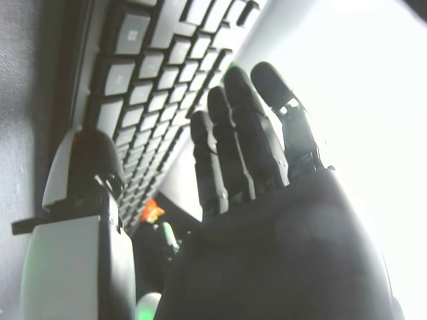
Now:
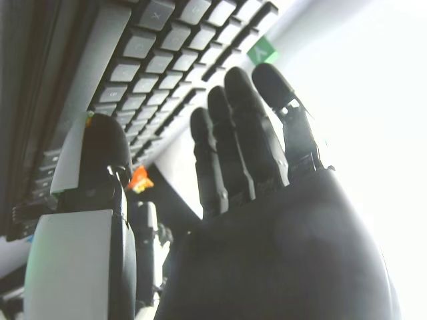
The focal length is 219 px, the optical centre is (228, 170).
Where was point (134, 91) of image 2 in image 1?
[141, 129]
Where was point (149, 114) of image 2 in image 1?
[155, 145]
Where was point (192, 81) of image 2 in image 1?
[186, 107]
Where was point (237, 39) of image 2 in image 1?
[216, 62]
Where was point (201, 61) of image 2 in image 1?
[191, 89]
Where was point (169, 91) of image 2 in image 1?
[169, 120]
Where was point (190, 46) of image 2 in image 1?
[180, 81]
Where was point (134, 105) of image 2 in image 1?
[142, 140]
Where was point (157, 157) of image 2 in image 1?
[163, 181]
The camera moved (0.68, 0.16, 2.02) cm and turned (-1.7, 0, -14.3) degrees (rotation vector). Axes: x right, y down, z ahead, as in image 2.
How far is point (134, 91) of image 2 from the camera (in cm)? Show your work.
In image 1: (141, 129)
Lens distortion: small
Without the rotation = (141, 129) rotated by (1.7, 0, 14.3) degrees = (154, 102)
Shift in x = 154 - 134 = 20 px
Pixels from centre = 154 - 228 = -74 px
Depth = (focal length × move right - pixels from centre × move ahead) / shift = (219 × 0.68 - (-74) × 2.02) / 20 = (148.92 - (-149.48)) / 20 = 298.4 / 20 = 14.9 cm
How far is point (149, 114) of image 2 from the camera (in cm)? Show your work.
In image 1: (155, 145)
Lens distortion: small
Without the rotation = (155, 145) rotated by (1.7, 0, 14.3) degrees = (164, 121)
Shift in x = 164 - 149 = 15 px
Pixels from centre = 164 - 228 = -64 px
Depth = (focal length × move right - pixels from centre × move ahead) / shift = (219 × 0.68 - (-64) × 2.02) / 15 = (148.92 - (-129.28)) / 15 = 278.2 / 15 = 18.5 cm
